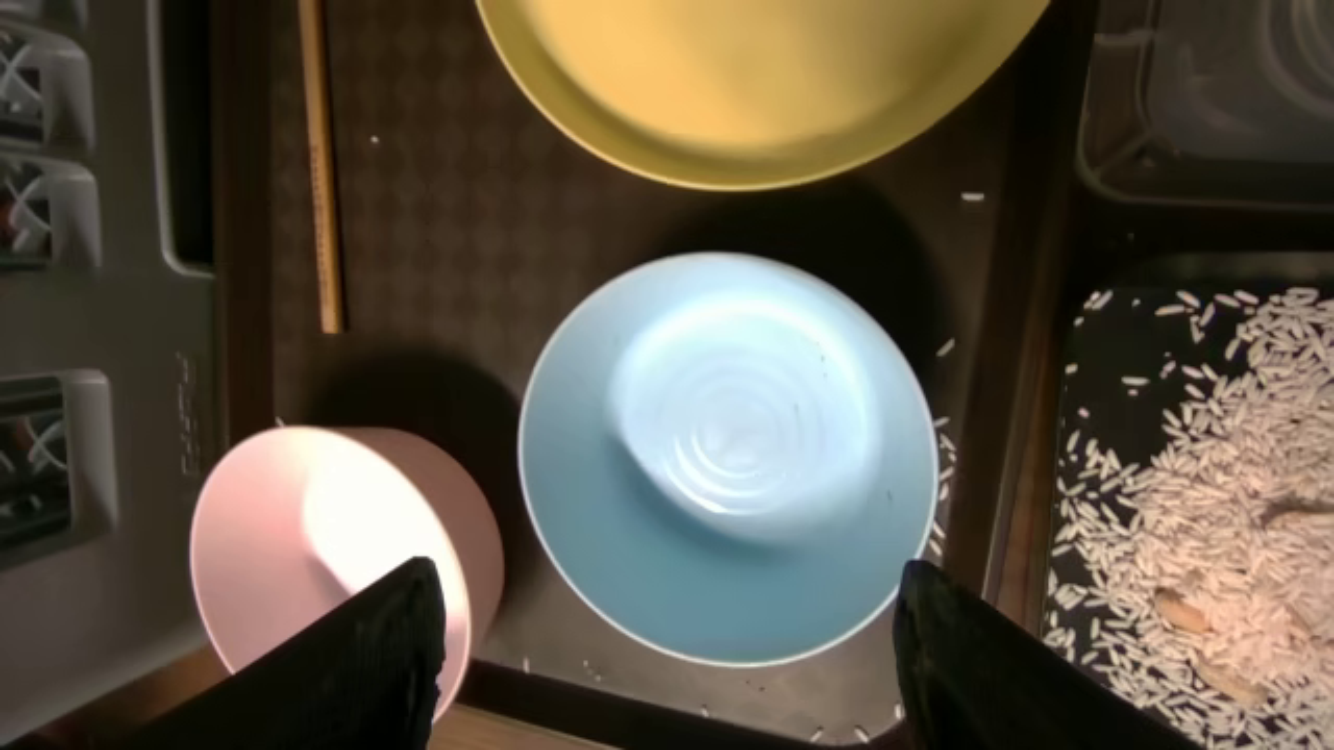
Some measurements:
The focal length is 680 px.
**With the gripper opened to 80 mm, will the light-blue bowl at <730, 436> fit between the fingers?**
No.

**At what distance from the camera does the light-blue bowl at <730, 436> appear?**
~23.5 cm.

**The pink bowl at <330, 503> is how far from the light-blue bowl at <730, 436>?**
~17.6 cm.

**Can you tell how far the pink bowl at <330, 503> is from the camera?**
~28.7 cm.

